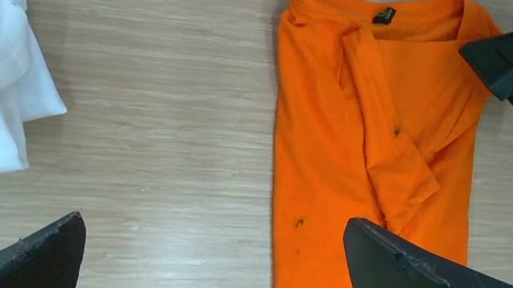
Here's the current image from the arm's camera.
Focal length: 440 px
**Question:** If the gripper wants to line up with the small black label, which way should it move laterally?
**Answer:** right

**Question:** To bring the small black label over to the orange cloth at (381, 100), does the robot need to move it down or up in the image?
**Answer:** down

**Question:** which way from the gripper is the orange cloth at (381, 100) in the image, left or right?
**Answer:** right

